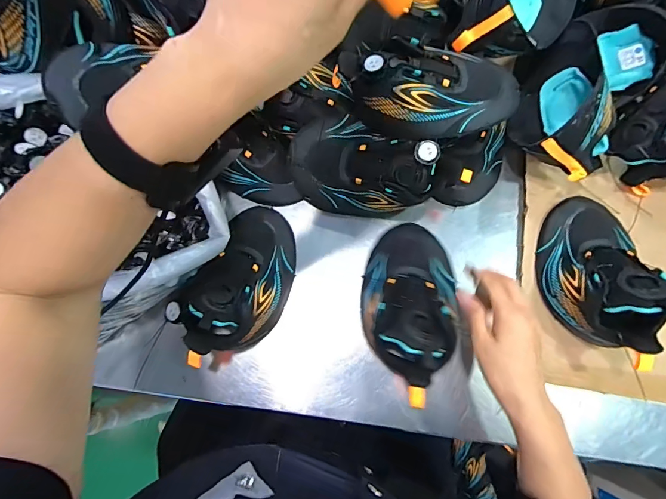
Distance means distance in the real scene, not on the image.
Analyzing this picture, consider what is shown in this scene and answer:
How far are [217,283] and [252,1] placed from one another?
296 millimetres

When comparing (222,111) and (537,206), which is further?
(537,206)

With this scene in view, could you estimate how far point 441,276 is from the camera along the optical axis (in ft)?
1.53

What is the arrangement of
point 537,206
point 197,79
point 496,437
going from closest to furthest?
point 197,79, point 496,437, point 537,206

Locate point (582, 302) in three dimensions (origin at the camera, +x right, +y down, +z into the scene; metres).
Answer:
(0.273, 0.058, 0.420)

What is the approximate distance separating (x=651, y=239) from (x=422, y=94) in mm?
353

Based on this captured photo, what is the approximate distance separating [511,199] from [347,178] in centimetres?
22.8

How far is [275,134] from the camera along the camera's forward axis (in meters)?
0.49

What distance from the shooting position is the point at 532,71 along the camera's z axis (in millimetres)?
533

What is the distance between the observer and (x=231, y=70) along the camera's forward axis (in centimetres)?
19.9

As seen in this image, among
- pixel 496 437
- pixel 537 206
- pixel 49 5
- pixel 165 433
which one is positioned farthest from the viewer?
pixel 165 433

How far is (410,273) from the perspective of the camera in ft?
1.51

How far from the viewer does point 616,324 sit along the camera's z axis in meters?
0.42

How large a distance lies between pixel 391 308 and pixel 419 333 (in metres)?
0.04

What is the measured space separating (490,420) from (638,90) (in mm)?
465

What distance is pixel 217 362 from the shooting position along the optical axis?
1.527 ft

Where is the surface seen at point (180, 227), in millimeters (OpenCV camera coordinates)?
(-170, -24, 425)

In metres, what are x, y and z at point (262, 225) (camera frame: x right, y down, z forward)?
(-0.092, -0.031, 0.498)

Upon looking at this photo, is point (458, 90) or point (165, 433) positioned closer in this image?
point (458, 90)

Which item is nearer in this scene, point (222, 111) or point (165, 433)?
point (222, 111)

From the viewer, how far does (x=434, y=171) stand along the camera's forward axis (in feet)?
1.45

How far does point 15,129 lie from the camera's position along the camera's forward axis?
15.59 inches

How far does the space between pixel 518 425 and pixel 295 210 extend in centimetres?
34.7
